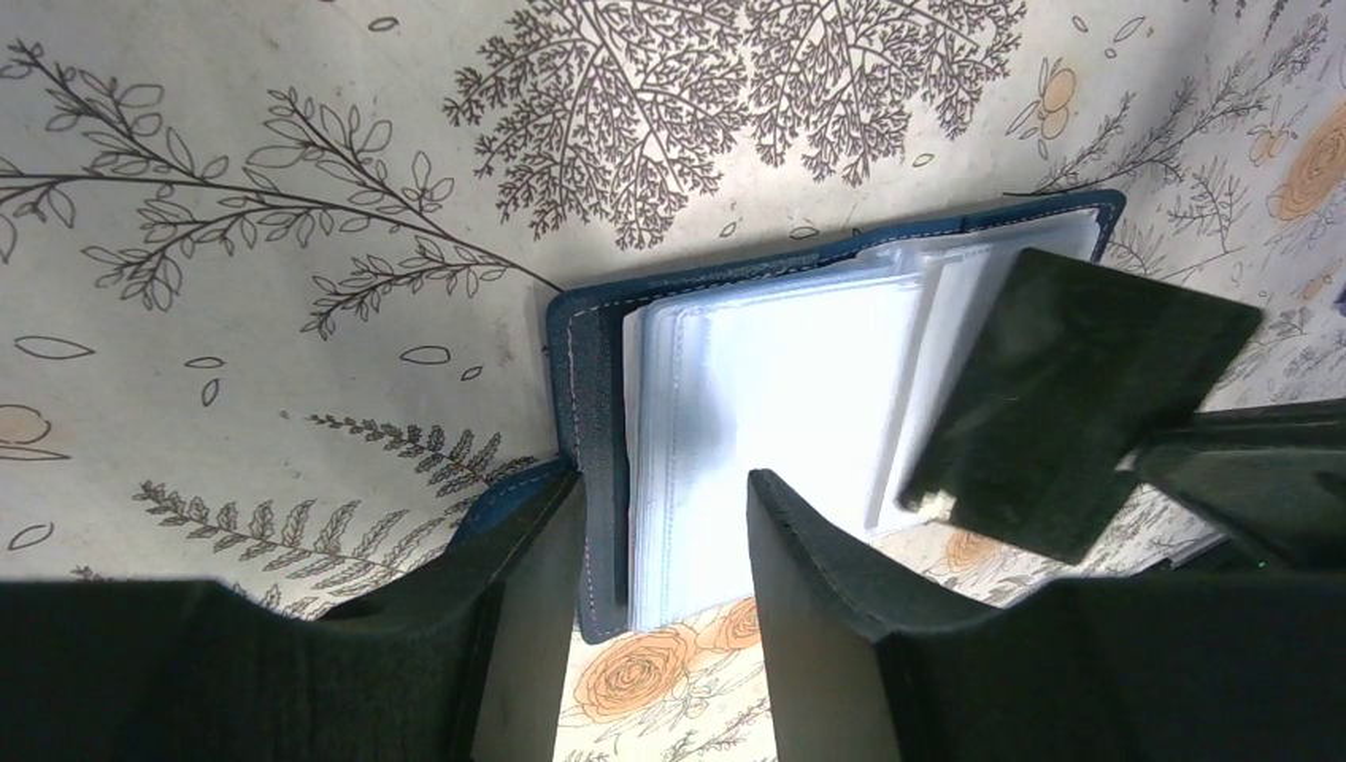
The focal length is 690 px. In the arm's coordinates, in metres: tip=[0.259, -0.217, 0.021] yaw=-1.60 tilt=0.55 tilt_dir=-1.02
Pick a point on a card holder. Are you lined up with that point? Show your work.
Card holder: at (586, 313)
Where the gripper would land: (664, 471)
Gap right in the picture: about -0.013 m
Gap up in the picture: about 0.039 m
Picture right, in the arm's axes = (cos(yaw), sin(yaw)) = (cos(-1.60), sin(-1.60)) = (-0.029, -1.000)
Picture up, in the arm's axes = (-sin(yaw), cos(yaw)) = (1.000, -0.029)
Move = gap right * picture right + gap up * picture up = -0.013 * (-0.029, -1.000) + 0.039 * (1.000, -0.029) = (0.039, 0.012) m
Goal = tip + move = (0.259, -0.217) + (0.039, 0.012) = (0.298, -0.205) m
Distance to move = sqrt(0.039^2 + 0.012^2) = 0.041 m
Lined up (within 0.02 m)? 0.041 >= 0.02, so no
